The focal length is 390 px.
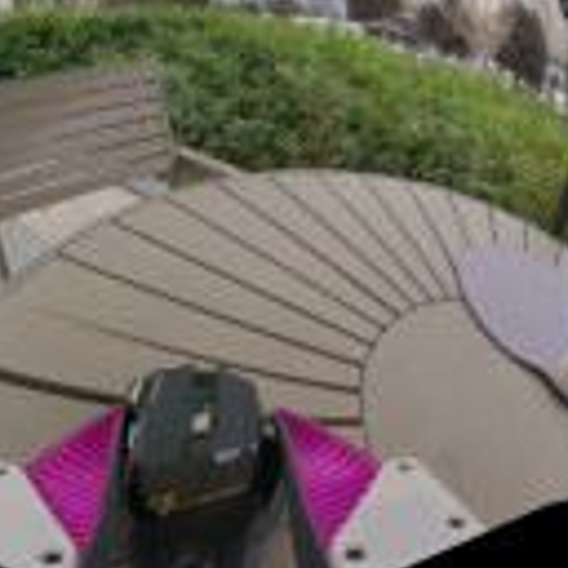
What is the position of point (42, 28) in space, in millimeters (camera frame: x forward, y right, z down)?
(2169, -1846, -2094)

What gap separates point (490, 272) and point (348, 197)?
203 mm

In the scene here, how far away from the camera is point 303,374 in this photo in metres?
0.252

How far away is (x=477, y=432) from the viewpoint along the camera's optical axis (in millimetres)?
228

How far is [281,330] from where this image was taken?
0.281 m

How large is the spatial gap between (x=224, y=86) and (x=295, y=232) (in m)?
2.146

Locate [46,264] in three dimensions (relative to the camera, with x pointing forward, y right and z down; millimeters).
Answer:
(294, -205, -16)

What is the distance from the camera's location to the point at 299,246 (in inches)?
14.72

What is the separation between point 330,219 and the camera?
42.7 cm

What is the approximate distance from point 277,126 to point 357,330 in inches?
73.36

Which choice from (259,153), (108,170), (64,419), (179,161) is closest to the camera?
(64,419)

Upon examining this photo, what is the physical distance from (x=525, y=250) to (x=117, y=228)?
51.2 cm

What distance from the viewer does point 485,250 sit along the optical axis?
425 millimetres

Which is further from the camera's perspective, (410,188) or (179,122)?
(179,122)

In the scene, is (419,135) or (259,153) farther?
(259,153)

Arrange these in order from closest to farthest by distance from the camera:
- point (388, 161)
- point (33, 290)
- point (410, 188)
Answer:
1. point (33, 290)
2. point (410, 188)
3. point (388, 161)

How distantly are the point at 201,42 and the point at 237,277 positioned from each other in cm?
278.8

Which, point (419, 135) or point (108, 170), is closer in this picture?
point (108, 170)

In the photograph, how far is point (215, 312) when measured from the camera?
11.17 inches

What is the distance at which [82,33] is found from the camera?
2495 mm

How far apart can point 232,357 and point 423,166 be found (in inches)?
63.01

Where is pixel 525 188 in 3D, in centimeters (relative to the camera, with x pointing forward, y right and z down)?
(133.0, 102.8, -36.3)

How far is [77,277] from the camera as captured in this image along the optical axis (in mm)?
289
